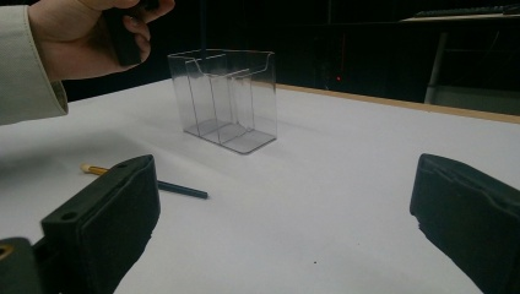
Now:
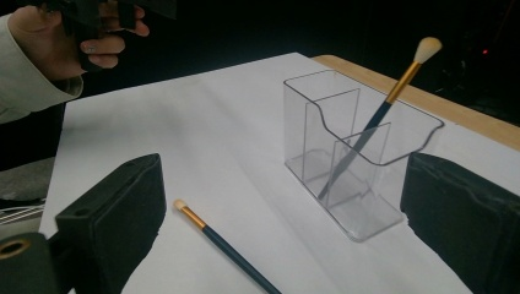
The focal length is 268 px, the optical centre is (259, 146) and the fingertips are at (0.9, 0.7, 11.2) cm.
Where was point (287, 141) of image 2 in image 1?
[183, 120]
